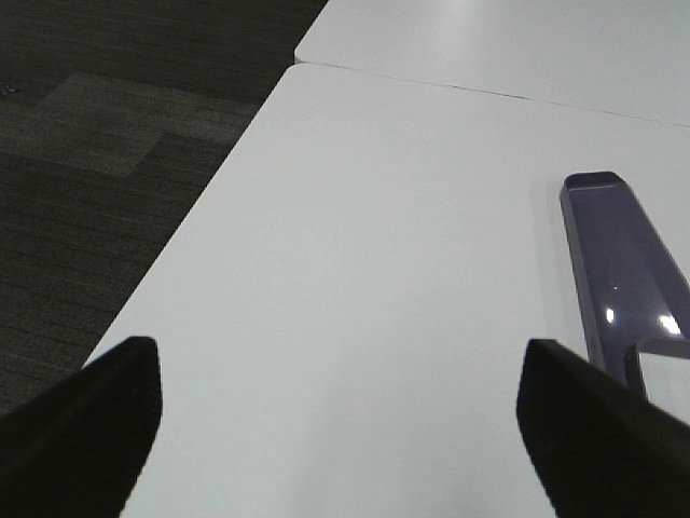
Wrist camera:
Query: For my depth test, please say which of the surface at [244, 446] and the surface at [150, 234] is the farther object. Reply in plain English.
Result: That would be the surface at [150, 234].
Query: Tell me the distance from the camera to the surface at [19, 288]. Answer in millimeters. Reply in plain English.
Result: 1323 mm or so.
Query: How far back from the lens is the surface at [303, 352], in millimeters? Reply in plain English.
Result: 380 mm, roughly.
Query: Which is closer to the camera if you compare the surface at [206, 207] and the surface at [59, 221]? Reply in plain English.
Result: The surface at [206, 207] is in front.
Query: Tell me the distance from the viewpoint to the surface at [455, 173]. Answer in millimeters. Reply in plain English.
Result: Close to 500 mm.
